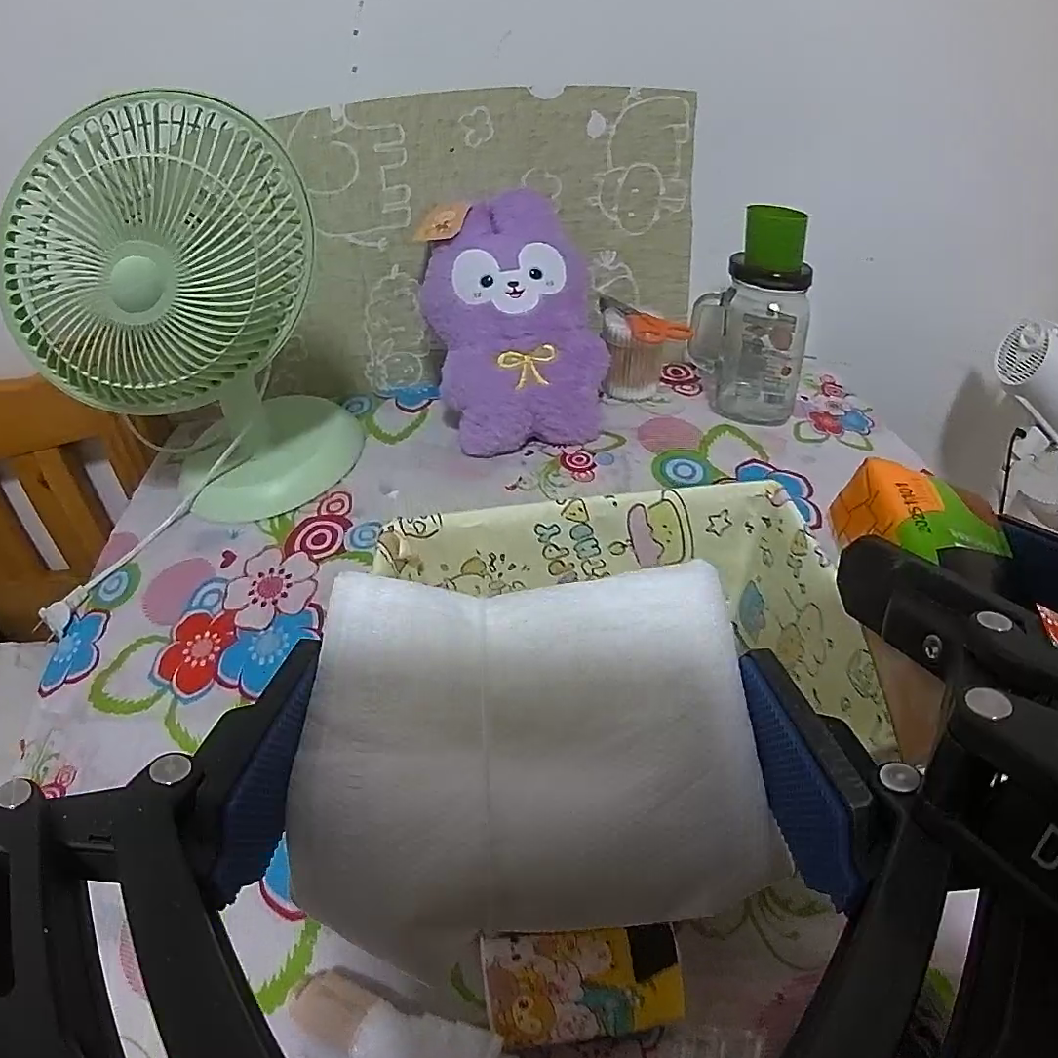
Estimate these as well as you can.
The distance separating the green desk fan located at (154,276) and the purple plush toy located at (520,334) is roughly 10.6 inches.
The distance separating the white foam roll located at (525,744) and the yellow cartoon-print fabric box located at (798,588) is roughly 7.9 inches.
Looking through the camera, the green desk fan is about 10.8 inches away.
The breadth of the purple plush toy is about 5.1 inches.
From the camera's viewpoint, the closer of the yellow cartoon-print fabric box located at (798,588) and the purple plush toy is the yellow cartoon-print fabric box.
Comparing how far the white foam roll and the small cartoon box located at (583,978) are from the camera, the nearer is the white foam roll.
